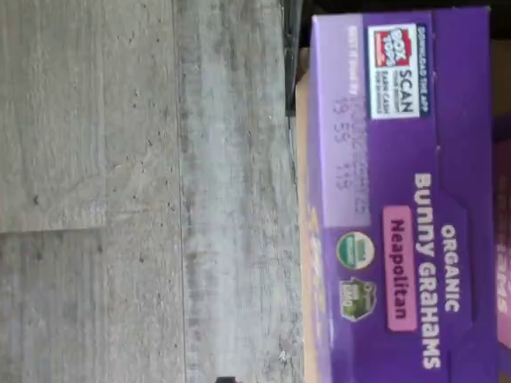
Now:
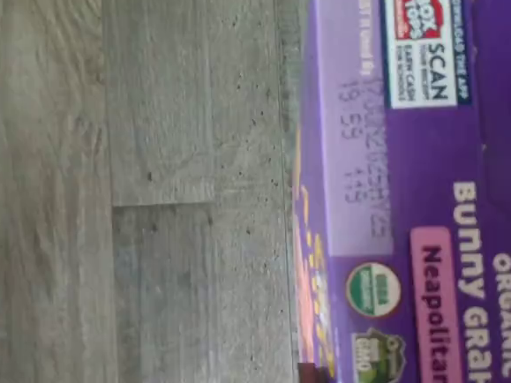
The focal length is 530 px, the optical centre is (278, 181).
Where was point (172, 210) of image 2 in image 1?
[59, 236]
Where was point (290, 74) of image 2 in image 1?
[189, 93]
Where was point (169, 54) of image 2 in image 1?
[60, 71]
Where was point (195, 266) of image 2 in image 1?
[82, 298]
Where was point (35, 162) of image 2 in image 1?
out of view
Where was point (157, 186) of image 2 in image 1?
[44, 211]
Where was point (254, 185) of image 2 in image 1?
[149, 210]
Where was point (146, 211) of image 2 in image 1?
[31, 238]
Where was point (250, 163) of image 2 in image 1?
[145, 186]
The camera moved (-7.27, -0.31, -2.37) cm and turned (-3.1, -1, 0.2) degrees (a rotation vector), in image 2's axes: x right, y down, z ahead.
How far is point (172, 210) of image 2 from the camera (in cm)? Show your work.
Match in image 1: (59, 236)
Lens distortion: small
Corrected for the turn = (59, 236) rotated by (3.1, 1, -0.2) degrees = (71, 208)
Parallax in x = 71 − 172 = -101 px
Pixels from centre = 71 − 278 = -207 px
Depth = (focal length × move right − pixels from centre × move ahead) / parallax = (530 × (-7.27) − (-207) × (-2.37)) / (-101) = (-3853.1 − 490.59) / (-101) = -4343.69 / (-101) = 43.0 cm
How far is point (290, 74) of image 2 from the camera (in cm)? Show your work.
Match in image 1: (189, 93)
Lens distortion: small
Corrected for the turn = (189, 93) rotated by (3.1, 1, -0.2) degrees = (197, 64)
Parallax in x = 197 − 290 = -93 px
Pixels from centre = 197 − 278 = -81 px
Depth = (focal length × move right − pixels from centre × move ahead) / parallax = (530 × (-7.27) − (-81) × (-2.37)) / (-93) = (-3853.1 − 191.97) / (-93) = -4045.07 / (-93) = 43.5 cm
